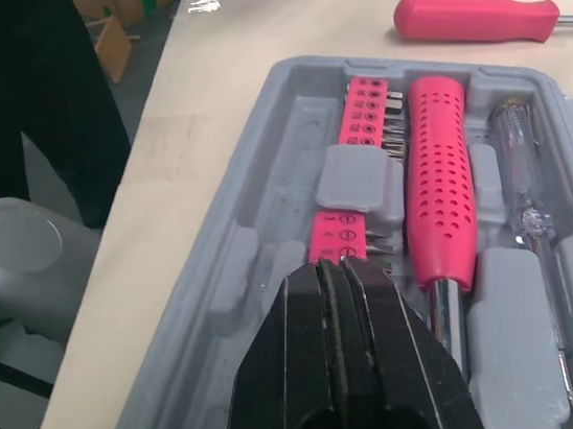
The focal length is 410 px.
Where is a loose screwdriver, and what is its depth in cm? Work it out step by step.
Pixel: (474, 18)
Edges: (517, 39), (518, 2)
Span in the image = sqrt((518 - 517)**2 + (39 - 2)**2) = 37 px
Real span ~ 2.0 cm
Depth = focal length * real span / span in the image = 410 * 2.0 / 37 = 22.2 cm
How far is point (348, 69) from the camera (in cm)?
18.6
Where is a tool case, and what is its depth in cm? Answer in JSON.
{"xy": [271, 173], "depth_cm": 16.8}
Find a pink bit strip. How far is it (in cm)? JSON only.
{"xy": [339, 232], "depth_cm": 12.7}
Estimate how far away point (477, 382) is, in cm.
10.1
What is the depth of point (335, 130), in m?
0.178
